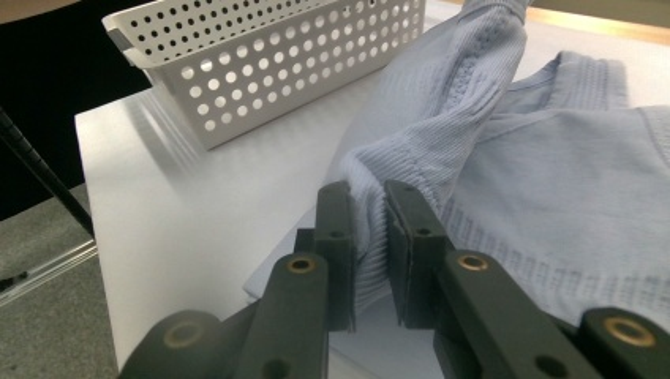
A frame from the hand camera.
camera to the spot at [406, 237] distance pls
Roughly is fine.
roughly 3 inches
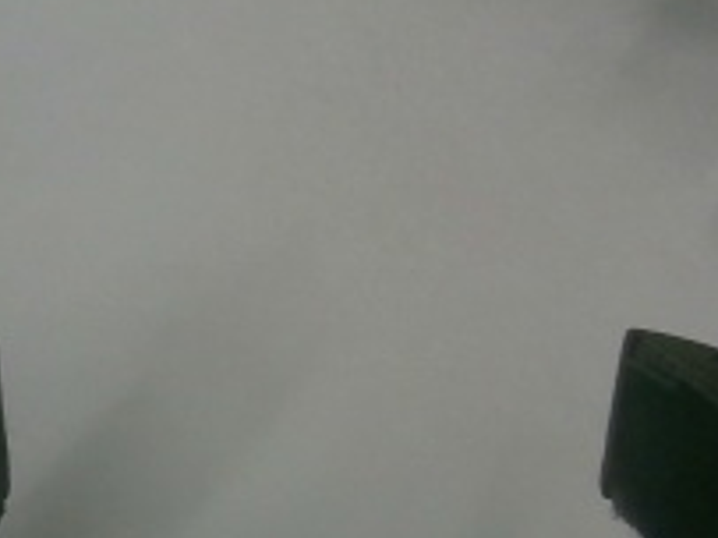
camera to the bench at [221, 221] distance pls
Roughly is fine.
roughly 7 inches
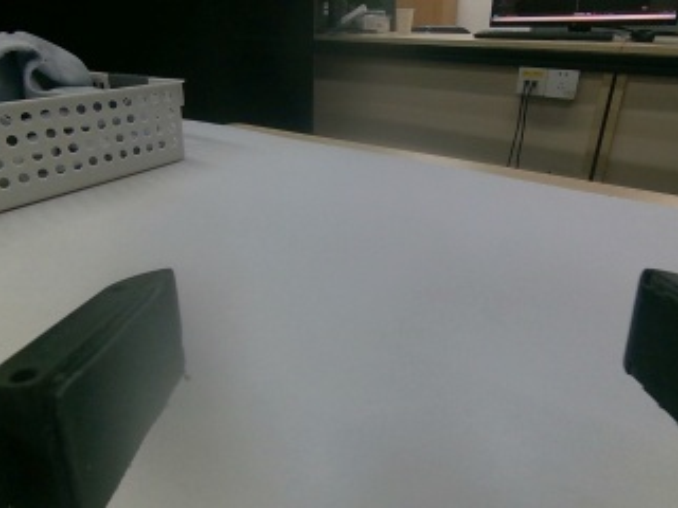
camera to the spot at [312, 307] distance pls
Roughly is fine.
roughly 10 inches
